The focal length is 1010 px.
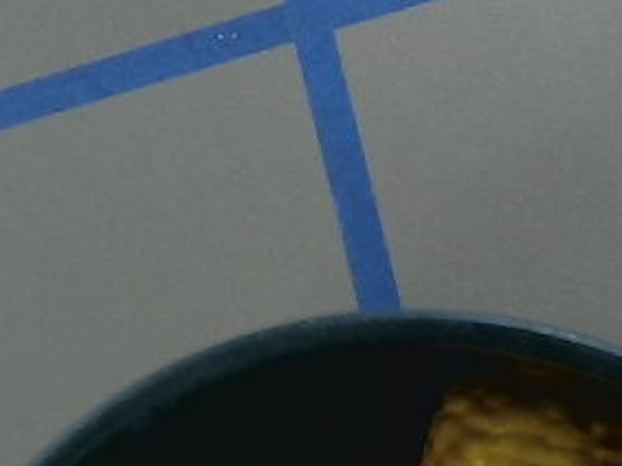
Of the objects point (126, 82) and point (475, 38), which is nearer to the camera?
point (475, 38)

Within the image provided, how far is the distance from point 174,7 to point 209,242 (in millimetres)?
60

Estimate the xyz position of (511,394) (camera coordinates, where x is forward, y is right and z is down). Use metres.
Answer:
(0.198, 0.040, 0.032)

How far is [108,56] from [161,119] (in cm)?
2.2

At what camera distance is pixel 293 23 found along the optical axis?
0.818 feet

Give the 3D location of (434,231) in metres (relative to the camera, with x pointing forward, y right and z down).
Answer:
(0.238, 0.029, 0.000)

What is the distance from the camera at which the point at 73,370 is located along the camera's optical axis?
257 millimetres

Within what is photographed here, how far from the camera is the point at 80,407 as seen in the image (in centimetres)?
25.7

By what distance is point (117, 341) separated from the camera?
25.5 centimetres

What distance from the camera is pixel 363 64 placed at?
24.4 cm

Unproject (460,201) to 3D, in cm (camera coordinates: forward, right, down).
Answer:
(23.7, 3.5, -0.8)

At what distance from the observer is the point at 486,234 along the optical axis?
235 mm

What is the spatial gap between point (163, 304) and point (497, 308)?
0.08 m

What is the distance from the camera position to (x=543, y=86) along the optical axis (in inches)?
9.22

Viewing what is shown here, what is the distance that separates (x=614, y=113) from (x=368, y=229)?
0.209ft

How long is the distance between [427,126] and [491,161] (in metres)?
0.02

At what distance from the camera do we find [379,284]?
24.0cm

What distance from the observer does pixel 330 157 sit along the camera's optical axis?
245 millimetres

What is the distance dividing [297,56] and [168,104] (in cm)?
3.5
